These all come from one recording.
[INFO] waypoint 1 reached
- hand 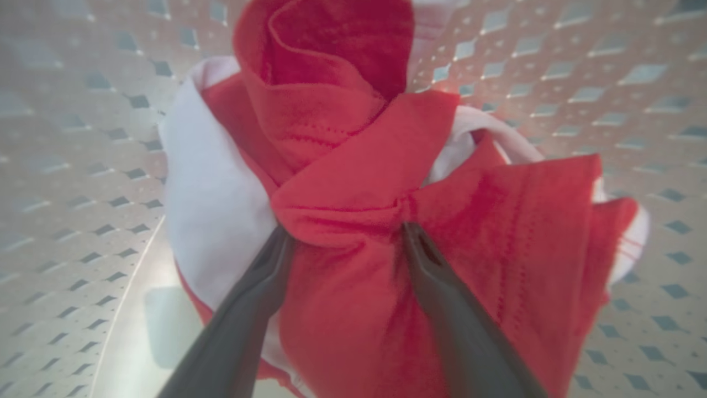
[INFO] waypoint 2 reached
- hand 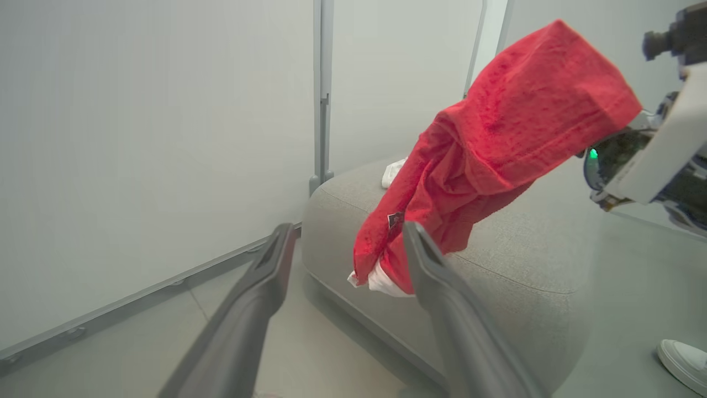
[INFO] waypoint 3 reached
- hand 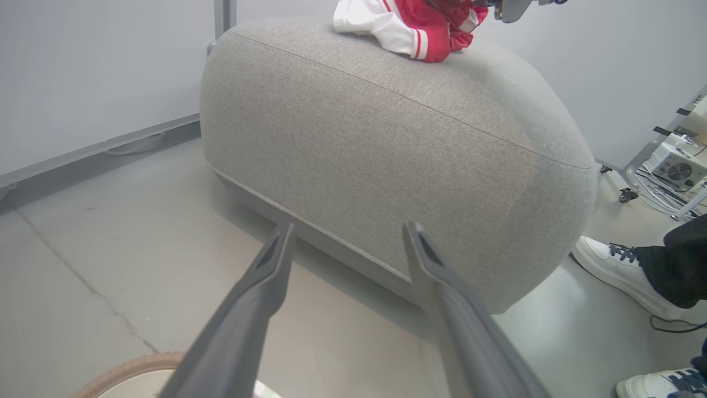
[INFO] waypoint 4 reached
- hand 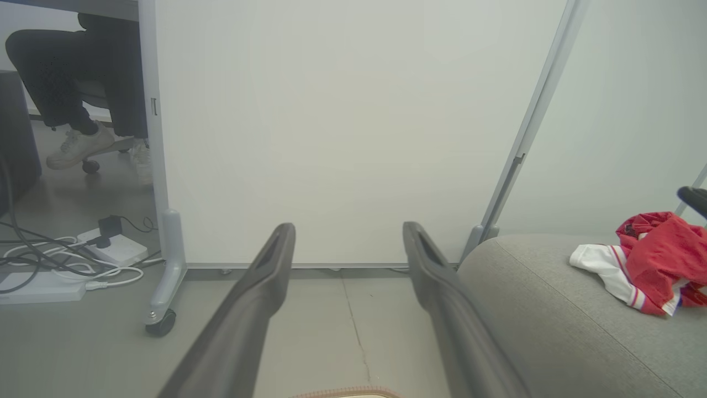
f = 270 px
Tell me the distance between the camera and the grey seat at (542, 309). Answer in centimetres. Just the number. 46.2
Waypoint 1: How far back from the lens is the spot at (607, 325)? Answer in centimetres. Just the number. 11.3
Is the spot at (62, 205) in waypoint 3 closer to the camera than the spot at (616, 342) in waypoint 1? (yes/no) No
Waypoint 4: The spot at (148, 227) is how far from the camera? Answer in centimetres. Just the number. 97.1
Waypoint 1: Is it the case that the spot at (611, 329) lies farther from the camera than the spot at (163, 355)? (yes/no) No
